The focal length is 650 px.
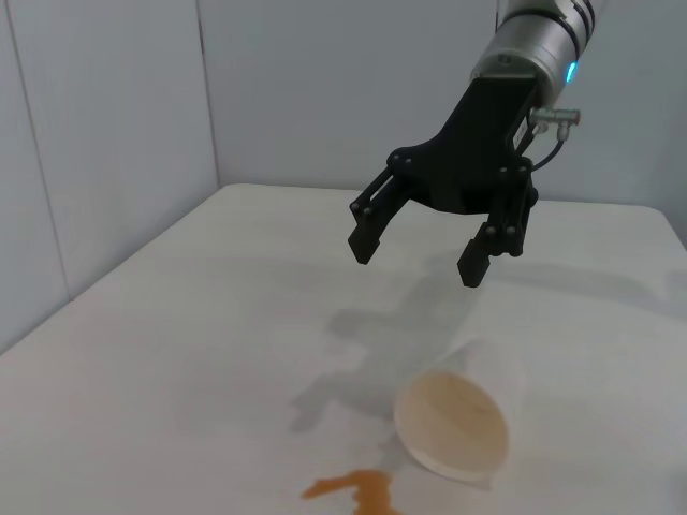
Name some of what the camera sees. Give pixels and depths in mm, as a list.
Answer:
- puddle [373, 493]: 393 mm

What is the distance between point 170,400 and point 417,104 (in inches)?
21.28

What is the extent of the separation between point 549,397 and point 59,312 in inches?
16.74

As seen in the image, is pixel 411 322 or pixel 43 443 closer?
pixel 43 443

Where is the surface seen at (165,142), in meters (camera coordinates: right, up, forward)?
(-0.205, 0.142, 0.790)

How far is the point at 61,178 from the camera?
0.60 meters

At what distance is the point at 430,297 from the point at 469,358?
0.19 meters

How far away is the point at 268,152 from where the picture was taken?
932mm

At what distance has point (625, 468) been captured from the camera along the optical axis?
0.41 m

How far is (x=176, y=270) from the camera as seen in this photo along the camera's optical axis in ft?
2.24

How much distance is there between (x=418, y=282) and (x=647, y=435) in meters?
0.27

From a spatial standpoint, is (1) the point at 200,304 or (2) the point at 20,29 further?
(1) the point at 200,304

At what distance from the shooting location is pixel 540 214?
0.84 m

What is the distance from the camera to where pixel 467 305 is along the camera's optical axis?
0.61 meters

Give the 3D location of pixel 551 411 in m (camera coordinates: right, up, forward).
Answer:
(0.152, -0.108, 0.468)

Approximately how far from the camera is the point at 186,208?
0.86 m

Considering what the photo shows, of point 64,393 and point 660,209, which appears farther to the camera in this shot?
point 660,209

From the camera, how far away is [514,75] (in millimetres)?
415
